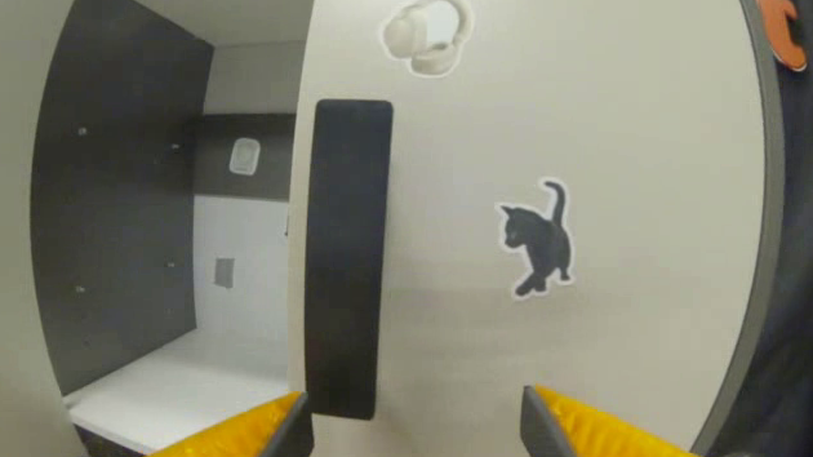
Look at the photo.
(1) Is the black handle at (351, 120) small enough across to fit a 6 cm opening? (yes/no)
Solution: yes
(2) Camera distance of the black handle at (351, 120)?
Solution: 0.142 m
